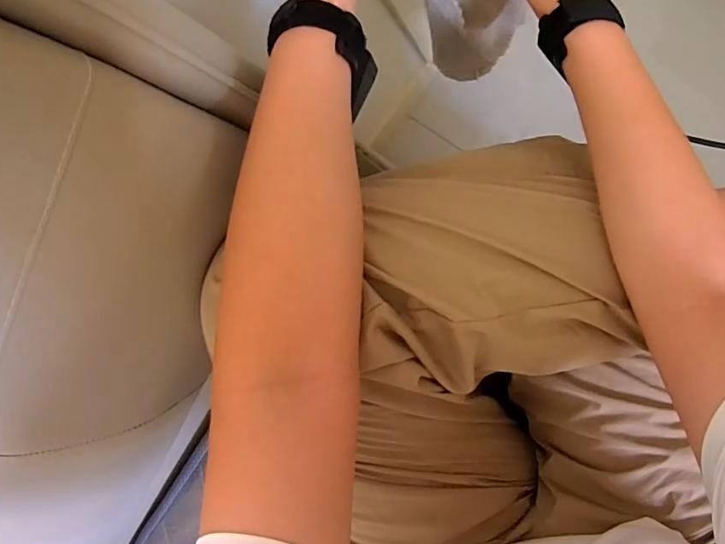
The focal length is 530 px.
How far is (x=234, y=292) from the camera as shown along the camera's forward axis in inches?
10.44

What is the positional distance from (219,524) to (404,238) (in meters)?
0.195

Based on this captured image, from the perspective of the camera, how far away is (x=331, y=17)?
0.297 m

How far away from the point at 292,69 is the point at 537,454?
38.9 cm

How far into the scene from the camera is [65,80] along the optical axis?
217mm

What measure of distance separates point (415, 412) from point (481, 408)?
2.88 inches

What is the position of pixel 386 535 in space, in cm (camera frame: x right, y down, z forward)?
(1.8, 22.0, 39.8)

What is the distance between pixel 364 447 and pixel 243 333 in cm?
14.9

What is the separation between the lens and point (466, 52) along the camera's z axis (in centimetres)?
47.9

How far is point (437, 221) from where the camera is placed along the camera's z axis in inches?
12.57

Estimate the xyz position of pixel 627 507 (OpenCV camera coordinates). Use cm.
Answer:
(22.0, 19.9, 36.6)

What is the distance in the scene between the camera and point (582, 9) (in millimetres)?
301

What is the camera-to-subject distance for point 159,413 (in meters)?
0.406

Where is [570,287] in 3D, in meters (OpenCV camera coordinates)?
(0.133, 0.010, 0.317)

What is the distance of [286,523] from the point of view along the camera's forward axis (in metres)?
0.219

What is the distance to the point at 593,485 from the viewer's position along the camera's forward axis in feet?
1.268

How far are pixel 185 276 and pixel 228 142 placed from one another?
9.6 centimetres

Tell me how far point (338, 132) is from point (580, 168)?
0.647ft
